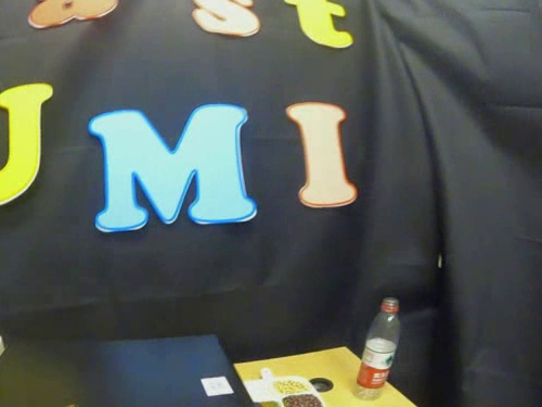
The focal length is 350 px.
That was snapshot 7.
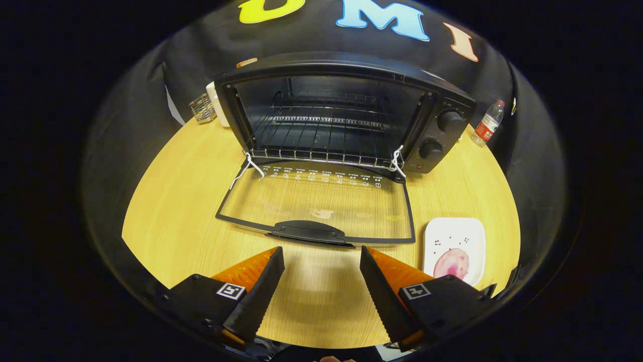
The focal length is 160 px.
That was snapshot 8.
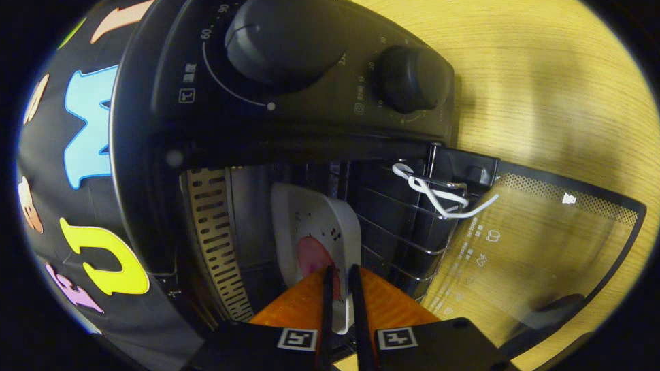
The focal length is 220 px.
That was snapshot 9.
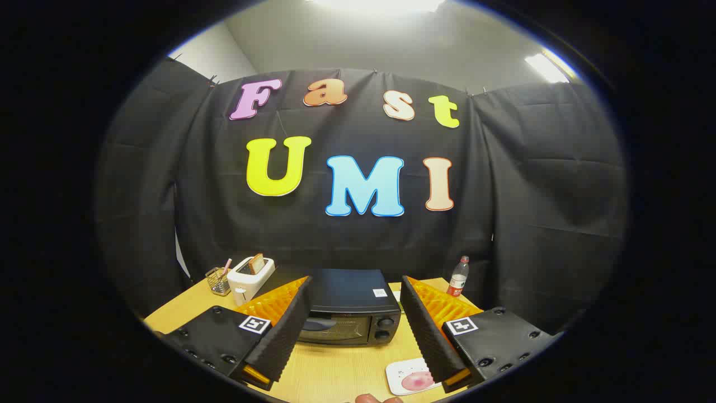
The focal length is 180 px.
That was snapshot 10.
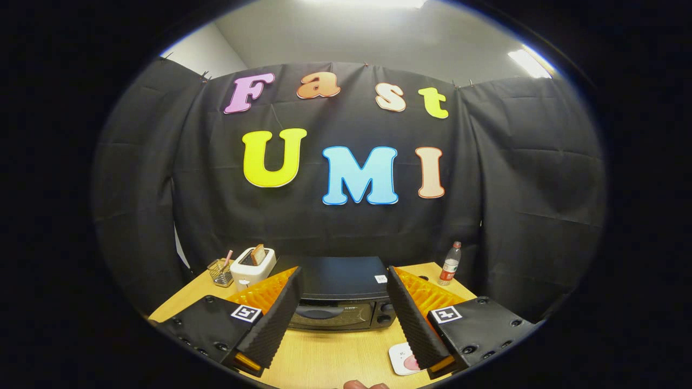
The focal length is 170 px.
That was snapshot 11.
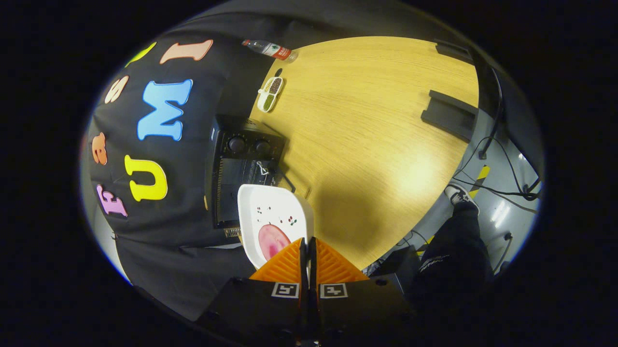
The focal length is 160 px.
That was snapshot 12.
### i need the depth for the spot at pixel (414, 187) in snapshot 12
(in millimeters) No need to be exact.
184 mm from the camera.

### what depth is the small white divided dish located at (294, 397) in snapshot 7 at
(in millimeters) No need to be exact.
534 mm or so.

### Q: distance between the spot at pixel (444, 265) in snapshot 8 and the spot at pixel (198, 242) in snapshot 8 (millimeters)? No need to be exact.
Just about 393 mm.

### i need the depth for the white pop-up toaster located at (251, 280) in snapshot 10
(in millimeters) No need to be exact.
Depth: 392 mm.

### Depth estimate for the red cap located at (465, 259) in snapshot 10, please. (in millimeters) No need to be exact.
It's about 548 mm away.

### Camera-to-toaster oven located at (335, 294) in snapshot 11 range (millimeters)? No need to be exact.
That's 323 mm.

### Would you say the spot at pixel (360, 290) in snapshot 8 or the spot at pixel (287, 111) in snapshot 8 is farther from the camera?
My answer is the spot at pixel (287, 111) in snapshot 8.

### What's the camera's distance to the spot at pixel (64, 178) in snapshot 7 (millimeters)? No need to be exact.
Close to 644 mm.

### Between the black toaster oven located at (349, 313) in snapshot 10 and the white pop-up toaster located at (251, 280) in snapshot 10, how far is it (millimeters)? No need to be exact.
303 mm

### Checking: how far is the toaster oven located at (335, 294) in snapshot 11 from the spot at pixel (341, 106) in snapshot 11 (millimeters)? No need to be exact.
It's about 883 mm.

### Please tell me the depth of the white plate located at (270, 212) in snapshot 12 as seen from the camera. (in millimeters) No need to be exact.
I'd estimate 202 mm.

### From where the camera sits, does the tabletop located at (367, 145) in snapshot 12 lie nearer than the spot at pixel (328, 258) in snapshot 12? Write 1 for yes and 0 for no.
0

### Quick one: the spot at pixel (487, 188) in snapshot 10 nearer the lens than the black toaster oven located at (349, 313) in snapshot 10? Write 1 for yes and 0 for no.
0

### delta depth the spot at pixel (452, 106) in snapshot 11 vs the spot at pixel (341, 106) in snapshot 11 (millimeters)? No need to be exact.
It's 116 mm farther away.

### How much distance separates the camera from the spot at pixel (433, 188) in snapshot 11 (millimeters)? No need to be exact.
Roughly 849 mm from the viewpoint.

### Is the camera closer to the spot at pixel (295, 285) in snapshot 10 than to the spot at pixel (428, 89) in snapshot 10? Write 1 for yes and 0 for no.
1

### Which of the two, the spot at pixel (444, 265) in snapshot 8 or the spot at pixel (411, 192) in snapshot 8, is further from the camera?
It would be the spot at pixel (411, 192) in snapshot 8.

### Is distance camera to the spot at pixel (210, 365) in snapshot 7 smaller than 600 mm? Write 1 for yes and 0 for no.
1

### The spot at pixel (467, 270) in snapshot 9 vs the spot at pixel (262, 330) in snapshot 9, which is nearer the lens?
The closer one is the spot at pixel (262, 330) in snapshot 9.

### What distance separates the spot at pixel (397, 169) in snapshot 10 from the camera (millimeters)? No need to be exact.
Roughly 818 mm from the viewpoint.

